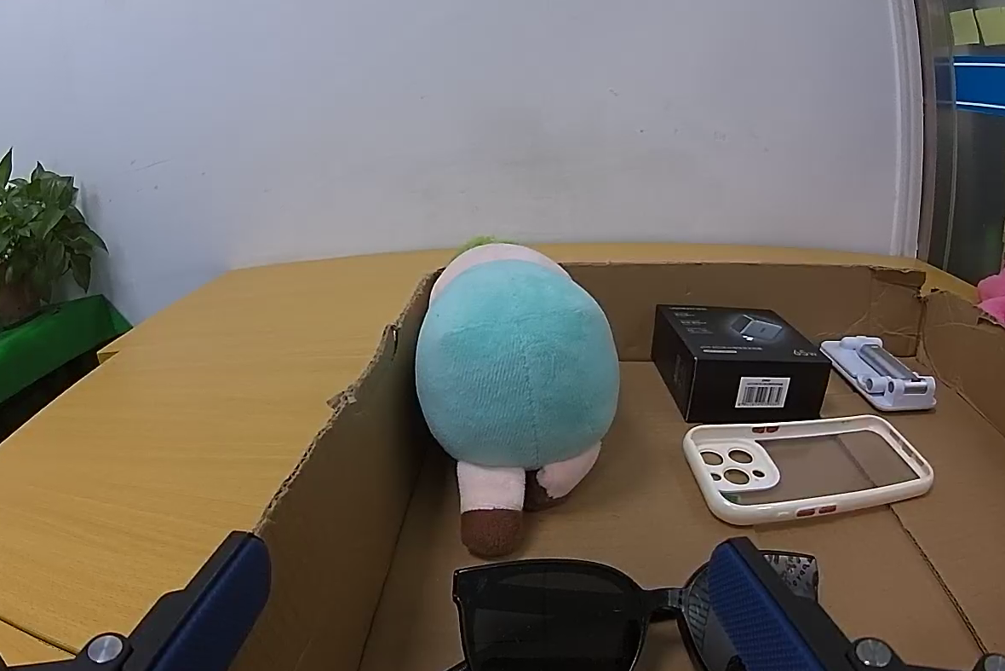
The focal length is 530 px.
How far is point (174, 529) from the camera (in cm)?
24.5
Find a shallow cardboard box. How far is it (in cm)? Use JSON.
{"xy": [332, 459], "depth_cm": 16.9}
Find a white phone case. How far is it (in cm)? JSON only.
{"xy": [809, 465], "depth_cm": 25.5}
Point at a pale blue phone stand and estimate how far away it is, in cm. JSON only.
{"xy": [881, 373], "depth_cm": 30.3}
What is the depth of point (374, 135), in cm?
77.6
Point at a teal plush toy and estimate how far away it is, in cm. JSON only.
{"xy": [514, 380], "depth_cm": 21.1}
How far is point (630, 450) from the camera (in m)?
0.285
